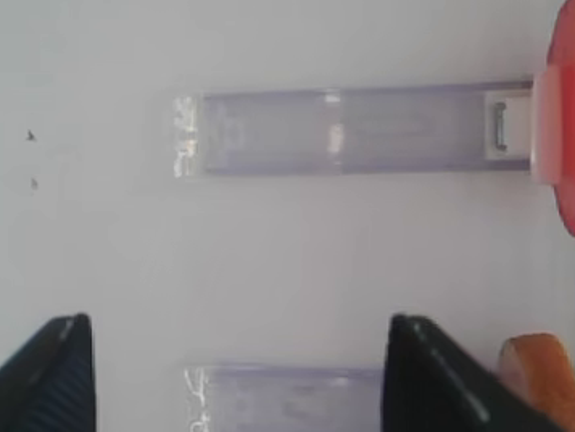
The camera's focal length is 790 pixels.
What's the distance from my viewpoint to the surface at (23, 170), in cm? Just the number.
33.1
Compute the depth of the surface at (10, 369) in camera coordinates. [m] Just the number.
0.097
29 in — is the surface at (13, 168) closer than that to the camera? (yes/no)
Yes
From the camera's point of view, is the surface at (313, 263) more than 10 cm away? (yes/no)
Yes
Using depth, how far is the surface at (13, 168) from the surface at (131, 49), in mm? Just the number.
73
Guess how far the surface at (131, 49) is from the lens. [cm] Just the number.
31.9
